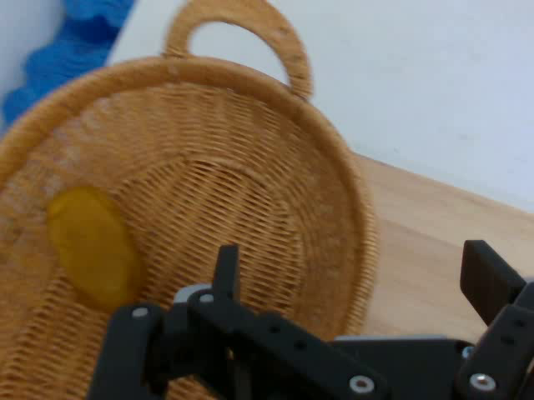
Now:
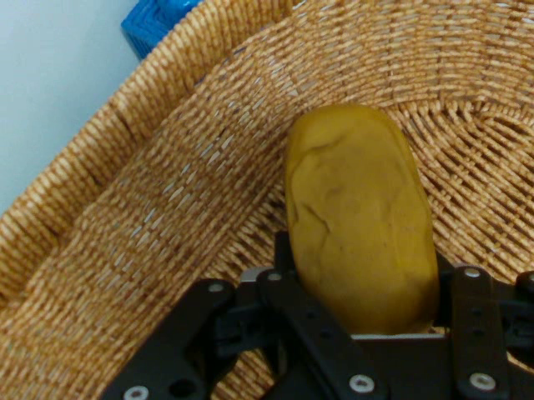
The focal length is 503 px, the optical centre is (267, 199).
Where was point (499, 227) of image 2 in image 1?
[204, 218]
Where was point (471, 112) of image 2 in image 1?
[183, 161]
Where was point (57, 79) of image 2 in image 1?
out of view
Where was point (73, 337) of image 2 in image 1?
out of view
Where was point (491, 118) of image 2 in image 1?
[193, 162]
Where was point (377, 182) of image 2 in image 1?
[100, 210]
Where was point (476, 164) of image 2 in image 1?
[189, 189]
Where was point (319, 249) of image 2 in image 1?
[74, 249]
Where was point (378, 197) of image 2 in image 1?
[101, 217]
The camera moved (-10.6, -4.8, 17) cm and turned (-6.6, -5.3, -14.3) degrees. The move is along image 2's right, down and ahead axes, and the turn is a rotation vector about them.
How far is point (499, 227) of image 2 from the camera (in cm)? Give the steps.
In image 1: (204, 218)
Lens distortion: small
With the camera's turn undone = (204, 218) rotated by (6.6, 5.3, 14.3) degrees = (255, 150)
Disparity in x = 255 - 499 = -244 px
Pixels from centre = 255 - 267 = -12 px
Depth = (focal length · move right - pixels from centre · move ahead) / disparity = (503 · (-10.6) - (-12) · 17) / (-244) = (-5331.8 - (-204)) / (-244) = -5127.8 / (-244) = 21.0 cm
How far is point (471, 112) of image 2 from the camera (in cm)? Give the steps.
In image 1: (183, 161)
Lens distortion: small
With the camera's turn undone = (183, 161) rotated by (6.6, 5.3, 14.3) degrees = (248, 89)
Disparity in x = 248 - 471 = -223 px
Pixels from centre = 248 - 267 = -19 px
Depth = (focal length · move right - pixels from centre · move ahead) / disparity = (503 · (-10.6) - (-19) · 17) / (-223) = (-5331.8 - (-323)) / (-223) = -5008.8 / (-223) = 22.5 cm
